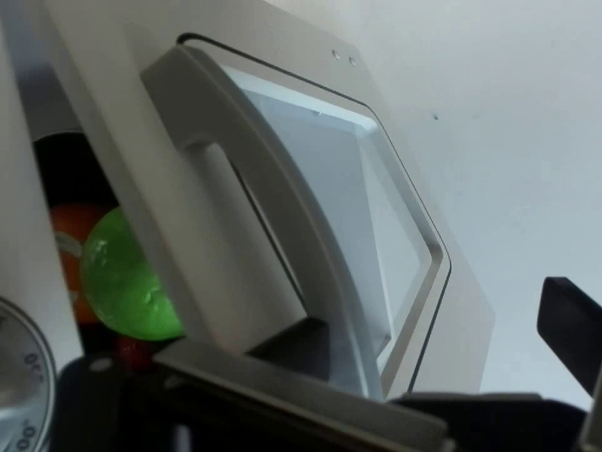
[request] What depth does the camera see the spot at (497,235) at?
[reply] Roughly 41.9 centimetres.
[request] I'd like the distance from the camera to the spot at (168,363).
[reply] Roughly 9.9 centimetres.
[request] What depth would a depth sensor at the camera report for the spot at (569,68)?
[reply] Roughly 37.2 centimetres.
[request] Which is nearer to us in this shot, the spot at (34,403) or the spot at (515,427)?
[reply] The spot at (515,427).
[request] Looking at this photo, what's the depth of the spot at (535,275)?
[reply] Roughly 40.9 centimetres.
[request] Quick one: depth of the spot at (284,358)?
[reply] Roughly 10.5 centimetres.
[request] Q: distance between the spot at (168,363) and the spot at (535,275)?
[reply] Roughly 39.5 centimetres.
